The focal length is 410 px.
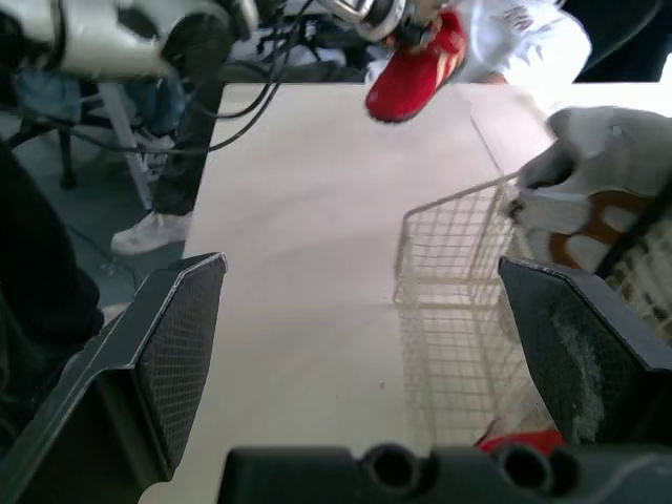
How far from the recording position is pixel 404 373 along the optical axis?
346 mm

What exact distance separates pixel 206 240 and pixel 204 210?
0.051 m

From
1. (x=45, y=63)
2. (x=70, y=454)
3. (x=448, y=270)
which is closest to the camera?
(x=70, y=454)

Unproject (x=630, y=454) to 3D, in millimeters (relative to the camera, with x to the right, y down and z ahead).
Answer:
(35, 24, 48)

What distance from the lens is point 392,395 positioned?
1.091ft

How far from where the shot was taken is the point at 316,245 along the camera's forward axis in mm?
443

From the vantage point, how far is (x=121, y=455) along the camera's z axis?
6.2 centimetres

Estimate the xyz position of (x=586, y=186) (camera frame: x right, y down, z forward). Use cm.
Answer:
(13.2, -3.5, 21.6)

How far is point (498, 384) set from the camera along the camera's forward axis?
0.342 meters

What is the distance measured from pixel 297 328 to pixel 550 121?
0.256m

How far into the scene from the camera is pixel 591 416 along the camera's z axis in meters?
0.067

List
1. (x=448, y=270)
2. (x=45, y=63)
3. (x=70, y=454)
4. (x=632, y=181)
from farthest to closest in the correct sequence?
(x=448, y=270) > (x=45, y=63) > (x=632, y=181) > (x=70, y=454)

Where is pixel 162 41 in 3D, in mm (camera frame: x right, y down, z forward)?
(-140, -168, 324)

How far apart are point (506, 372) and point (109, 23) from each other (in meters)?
0.422

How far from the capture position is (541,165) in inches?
9.91

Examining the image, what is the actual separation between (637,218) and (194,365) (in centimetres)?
24.5

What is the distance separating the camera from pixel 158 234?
4.137 feet

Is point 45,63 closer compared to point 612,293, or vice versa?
point 612,293

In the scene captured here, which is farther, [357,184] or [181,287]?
[357,184]

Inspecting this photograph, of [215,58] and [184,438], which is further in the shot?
[215,58]

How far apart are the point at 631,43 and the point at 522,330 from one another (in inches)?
42.86

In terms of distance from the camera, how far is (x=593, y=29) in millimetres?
899

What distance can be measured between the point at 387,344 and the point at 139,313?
31.6 centimetres
